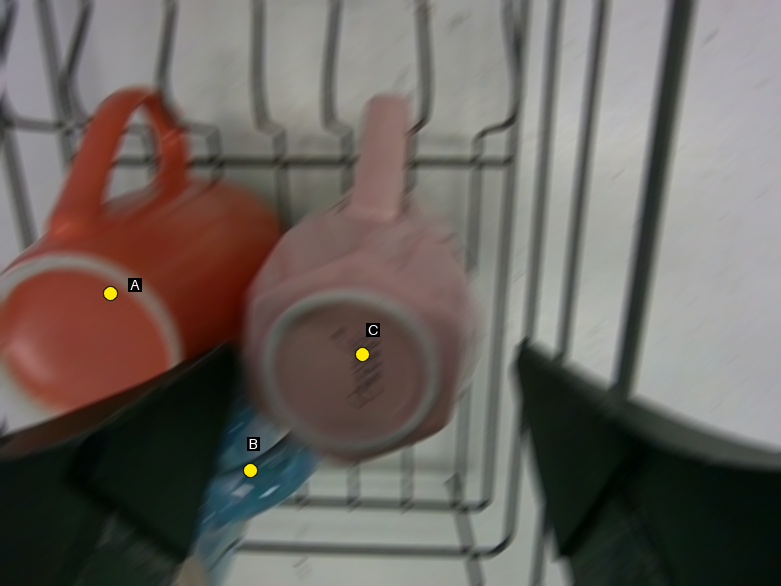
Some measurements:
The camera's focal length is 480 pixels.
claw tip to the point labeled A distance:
7.8 cm
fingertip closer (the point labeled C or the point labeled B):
the point labeled C
